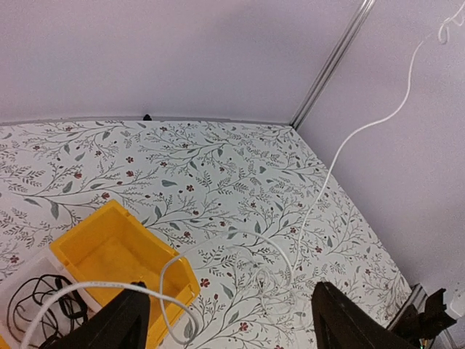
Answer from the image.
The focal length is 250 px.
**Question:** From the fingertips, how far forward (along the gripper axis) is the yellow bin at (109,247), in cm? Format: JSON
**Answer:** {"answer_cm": 19.8}

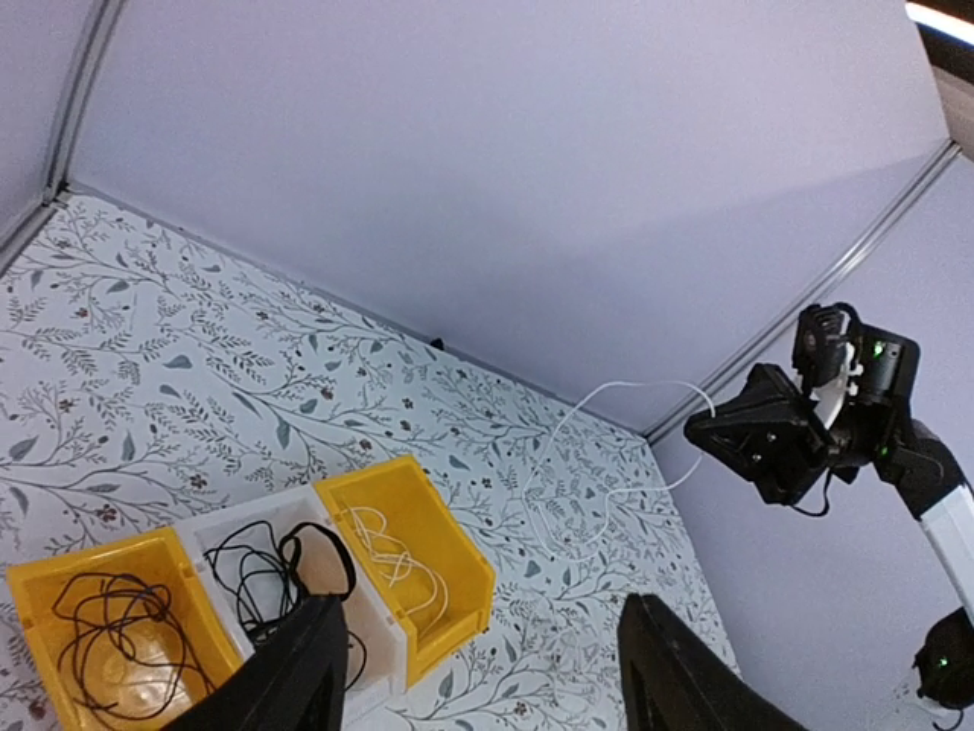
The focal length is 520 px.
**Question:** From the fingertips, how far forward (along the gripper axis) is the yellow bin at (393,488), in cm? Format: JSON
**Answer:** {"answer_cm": 31.7}

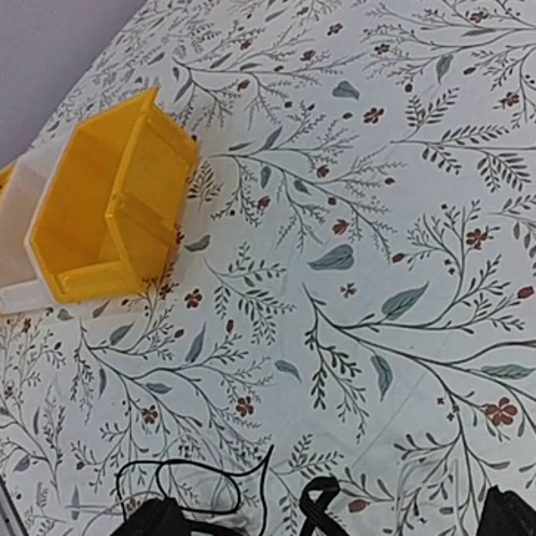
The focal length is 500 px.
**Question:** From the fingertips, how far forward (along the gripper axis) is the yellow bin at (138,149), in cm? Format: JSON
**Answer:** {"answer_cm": 33.0}

